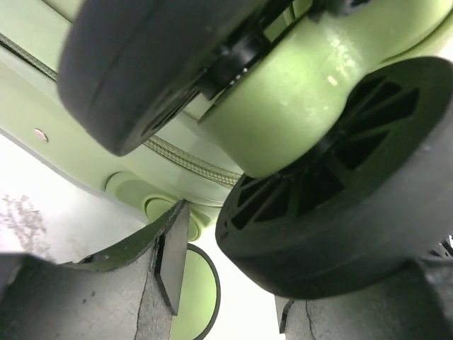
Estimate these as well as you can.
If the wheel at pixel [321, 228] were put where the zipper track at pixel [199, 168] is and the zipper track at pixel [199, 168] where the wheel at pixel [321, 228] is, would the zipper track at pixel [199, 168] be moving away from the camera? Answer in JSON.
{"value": "no"}
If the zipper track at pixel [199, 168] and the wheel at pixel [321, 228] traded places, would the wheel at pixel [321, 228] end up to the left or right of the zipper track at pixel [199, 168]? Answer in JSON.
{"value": "left"}
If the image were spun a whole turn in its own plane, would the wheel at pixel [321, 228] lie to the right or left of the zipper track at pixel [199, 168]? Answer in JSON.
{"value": "right"}
